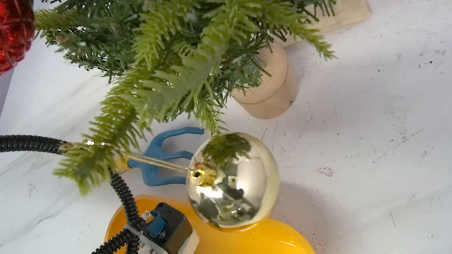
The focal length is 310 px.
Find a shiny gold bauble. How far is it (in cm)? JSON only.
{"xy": [233, 182], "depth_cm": 18.8}
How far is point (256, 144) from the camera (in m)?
0.202
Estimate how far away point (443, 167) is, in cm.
28.4
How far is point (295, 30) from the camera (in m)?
0.168
